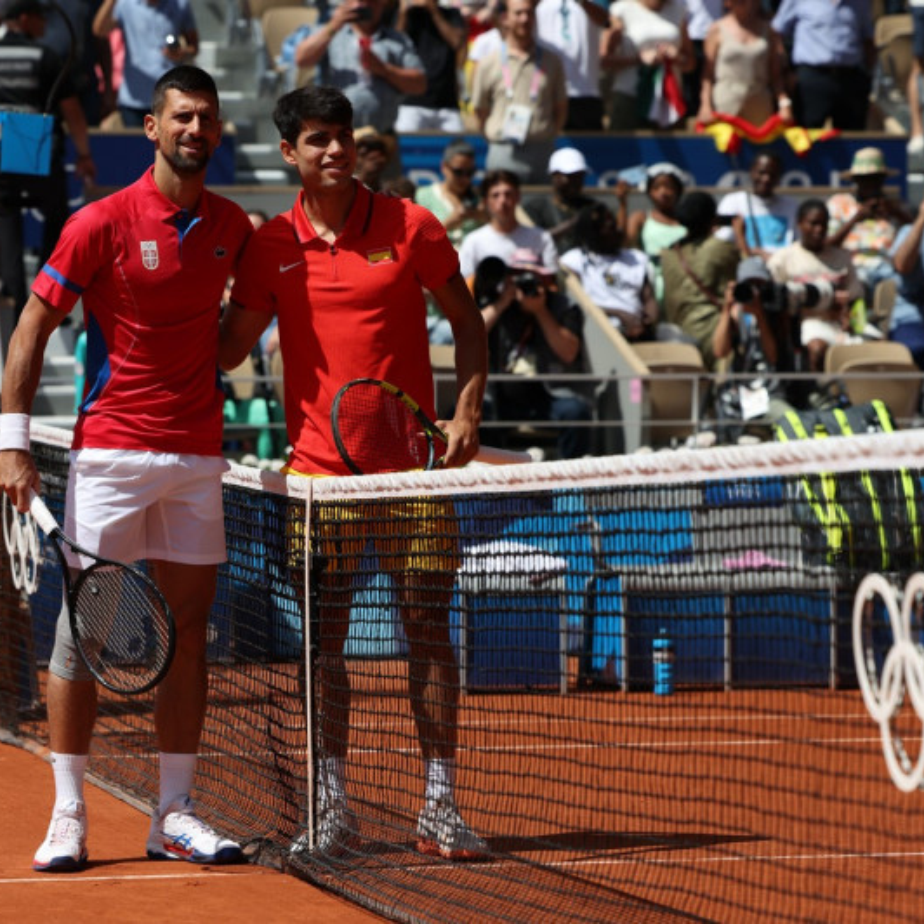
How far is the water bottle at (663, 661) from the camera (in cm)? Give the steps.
Endpoints: (663, 627), (663, 695)
Physical span ≈ 35.6 cm
Span in the image = 695 - 627 = 68 px
Focal length ≈ 2190 px
Depth = focal length * physical span / span in the image = 2190 * 35.6 / 68 = 1146.5 cm
